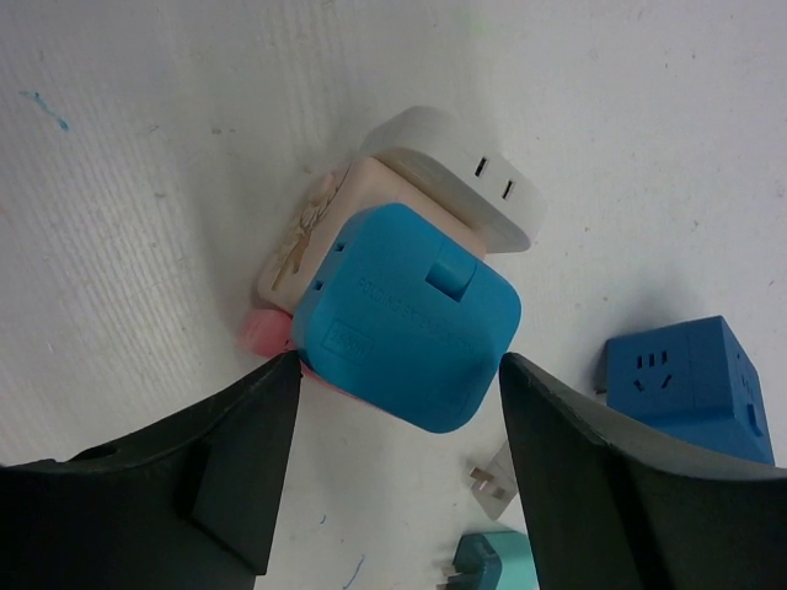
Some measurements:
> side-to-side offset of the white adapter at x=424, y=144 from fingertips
It comes to 0.8 centimetres to the right.
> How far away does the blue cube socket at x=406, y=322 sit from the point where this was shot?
The depth is 13.7 centimetres.
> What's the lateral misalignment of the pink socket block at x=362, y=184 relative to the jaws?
Maybe 1.2 centimetres to the left.
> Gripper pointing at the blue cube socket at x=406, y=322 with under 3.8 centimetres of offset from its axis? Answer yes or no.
Yes
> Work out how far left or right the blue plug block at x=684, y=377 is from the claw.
13.7 centimetres to the right, roughly.
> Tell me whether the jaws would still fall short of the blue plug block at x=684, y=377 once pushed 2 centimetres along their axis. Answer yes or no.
Yes
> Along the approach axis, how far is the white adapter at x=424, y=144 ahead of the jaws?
Approx. 4.7 centimetres.
